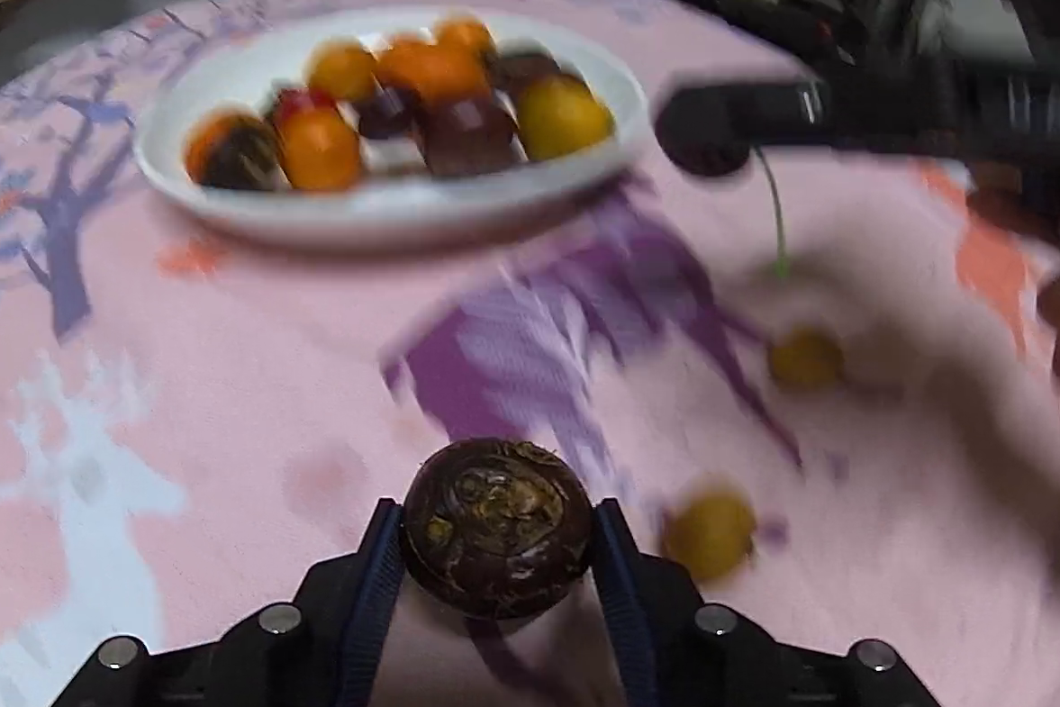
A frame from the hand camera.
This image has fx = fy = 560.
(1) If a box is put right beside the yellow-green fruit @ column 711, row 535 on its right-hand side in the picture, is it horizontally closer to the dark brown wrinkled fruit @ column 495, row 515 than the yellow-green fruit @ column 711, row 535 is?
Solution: No.
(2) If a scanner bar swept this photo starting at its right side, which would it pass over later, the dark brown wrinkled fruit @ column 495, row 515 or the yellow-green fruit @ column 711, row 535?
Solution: The dark brown wrinkled fruit.
